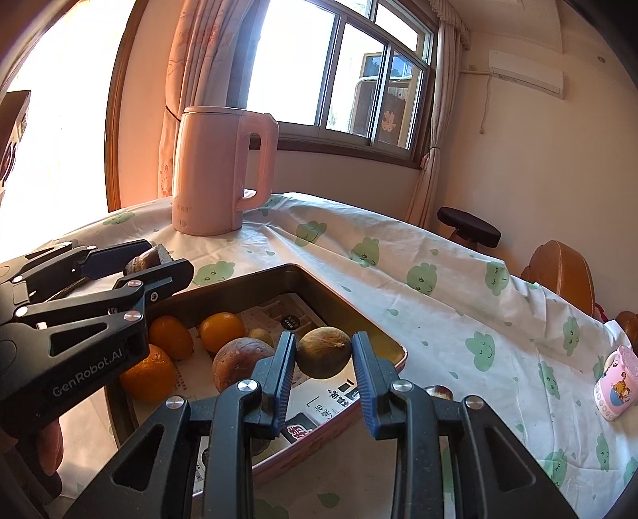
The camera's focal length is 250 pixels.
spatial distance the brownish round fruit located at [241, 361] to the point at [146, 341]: 7.4 centimeters
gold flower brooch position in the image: Can't see any gold flower brooch
